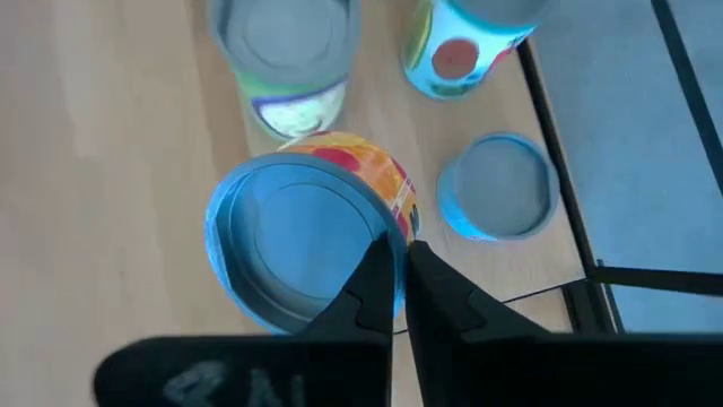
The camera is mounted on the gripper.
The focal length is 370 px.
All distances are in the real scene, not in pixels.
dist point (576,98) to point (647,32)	0.42 meters.
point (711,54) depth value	1.36 meters.
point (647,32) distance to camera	1.35 meters.
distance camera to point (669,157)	1.27 meters.
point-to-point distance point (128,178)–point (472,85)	0.25 meters.
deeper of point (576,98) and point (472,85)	Point (576,98).
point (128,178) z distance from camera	0.27 meters.
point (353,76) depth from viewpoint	0.25 meters.
